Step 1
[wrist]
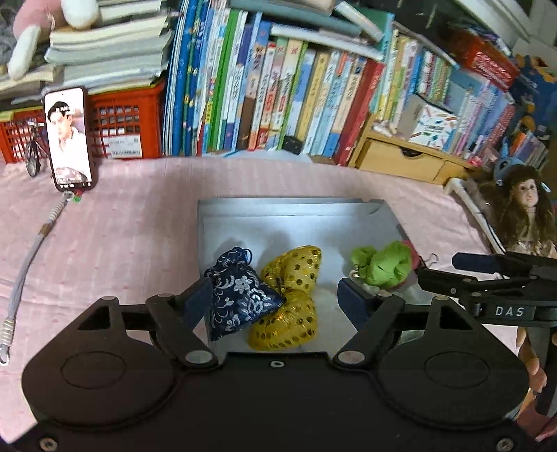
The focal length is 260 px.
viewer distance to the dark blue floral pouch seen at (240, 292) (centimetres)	23.5
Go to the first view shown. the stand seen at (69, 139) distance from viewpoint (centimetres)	27.9
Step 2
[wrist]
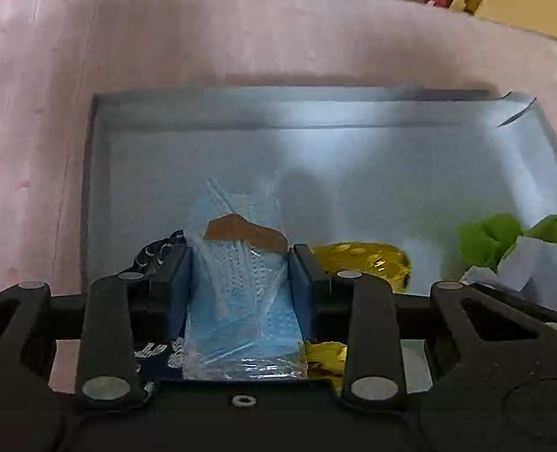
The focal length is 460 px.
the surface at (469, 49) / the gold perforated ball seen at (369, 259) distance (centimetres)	27.3
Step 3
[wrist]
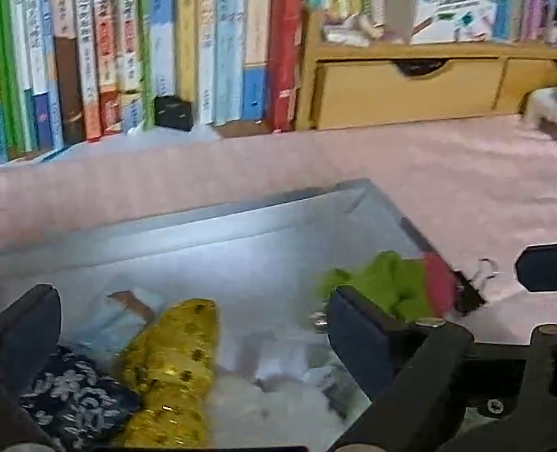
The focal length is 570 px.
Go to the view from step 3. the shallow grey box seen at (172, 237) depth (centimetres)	40.4
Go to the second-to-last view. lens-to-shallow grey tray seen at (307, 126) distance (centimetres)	26.3
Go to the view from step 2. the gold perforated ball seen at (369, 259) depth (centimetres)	16.8
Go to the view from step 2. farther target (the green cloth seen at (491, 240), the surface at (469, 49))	surface at (469, 49)
